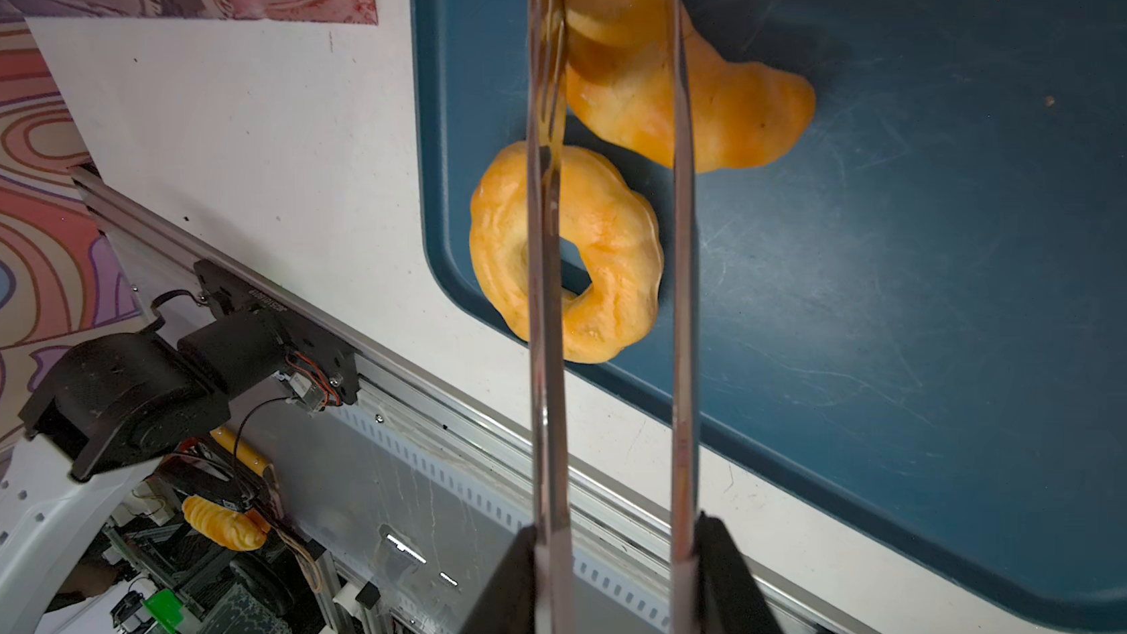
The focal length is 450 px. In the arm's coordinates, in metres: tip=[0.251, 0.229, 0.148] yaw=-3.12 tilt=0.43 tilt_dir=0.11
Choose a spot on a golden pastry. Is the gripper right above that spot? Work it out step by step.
Golden pastry: pixel (606, 215)
Spot straight below the gripper: (743, 274)
Error right in the picture ~ -0.055 m
Error up in the picture ~ 0.026 m
Picture right, in the arm's axes = (cos(yaw), sin(yaw)) = (cos(-3.12), sin(-3.12)) = (-1.000, -0.022)
Picture up, in the arm's axes = (-sin(yaw), cos(yaw)) = (0.022, -1.000)
Move = error right * picture right + error up * picture up = -0.055 * (-1.000, -0.022) + 0.026 * (0.022, -1.000) = (0.056, -0.025) m
Goal = tip + move = (0.251, 0.229) + (0.056, -0.025) = (0.307, 0.204) m
Distance to move = sqrt(0.056**2 + (-0.025)**2) = 0.061 m
Lined up (within 0.02 m)? 0.061 >= 0.02, so no
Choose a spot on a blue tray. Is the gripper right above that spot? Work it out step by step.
Blue tray: pixel (990, 282)
Spot straight below the gripper: (743, 274)
Error right in the picture ~ 0.085 m
Error up in the picture ~ 0.015 m
Picture right, in the arm's axes = (cos(yaw), sin(yaw)) = (cos(-3.12), sin(-3.12)) = (-1.000, -0.022)
Picture up, in the arm's axes = (-sin(yaw), cos(yaw)) = (0.022, -1.000)
Move = error right * picture right + error up * picture up = 0.085 * (-1.000, -0.022) + 0.015 * (0.022, -1.000) = (-0.085, -0.017) m
Goal = tip + move = (0.251, 0.229) + (-0.085, -0.017) = (0.166, 0.212) m
Distance to move = sqrt((-0.085)**2 + (-0.017)**2) = 0.087 m
Lined up (within 0.02 m)? 0.087 >= 0.02, so no
